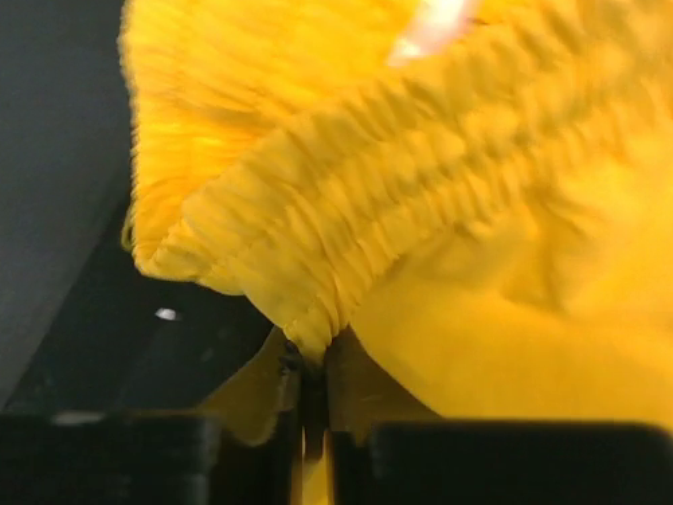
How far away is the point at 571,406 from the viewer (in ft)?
0.483

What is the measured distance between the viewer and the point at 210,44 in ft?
0.409

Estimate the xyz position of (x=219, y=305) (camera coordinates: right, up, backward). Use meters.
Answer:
(-0.038, -0.017, -0.168)

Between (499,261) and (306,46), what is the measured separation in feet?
0.244

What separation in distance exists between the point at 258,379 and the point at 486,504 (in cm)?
6.8

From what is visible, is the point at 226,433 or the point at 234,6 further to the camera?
the point at 234,6

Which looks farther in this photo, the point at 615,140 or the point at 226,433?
the point at 615,140

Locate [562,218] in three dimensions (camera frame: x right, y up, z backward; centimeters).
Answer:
(6.0, 0.9, -14.1)

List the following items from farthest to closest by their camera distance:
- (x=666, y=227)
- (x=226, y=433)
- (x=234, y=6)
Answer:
(x=666, y=227) → (x=234, y=6) → (x=226, y=433)

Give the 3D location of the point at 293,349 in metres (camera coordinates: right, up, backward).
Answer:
(-0.009, -0.021, -0.111)

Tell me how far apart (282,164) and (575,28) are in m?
0.079

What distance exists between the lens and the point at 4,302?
0.146 m

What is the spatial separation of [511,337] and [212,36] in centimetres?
11.0

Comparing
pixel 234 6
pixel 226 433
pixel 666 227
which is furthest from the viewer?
pixel 666 227

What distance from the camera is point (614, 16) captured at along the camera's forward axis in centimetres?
12.9

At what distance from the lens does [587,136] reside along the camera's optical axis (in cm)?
13.8

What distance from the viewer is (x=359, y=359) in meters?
0.106

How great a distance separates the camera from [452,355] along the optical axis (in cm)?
14.3

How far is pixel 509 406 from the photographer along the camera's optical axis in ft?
0.475

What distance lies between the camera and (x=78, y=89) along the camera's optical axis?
0.145 metres

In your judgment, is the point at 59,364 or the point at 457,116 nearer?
the point at 457,116

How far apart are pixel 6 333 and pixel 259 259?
0.282 feet
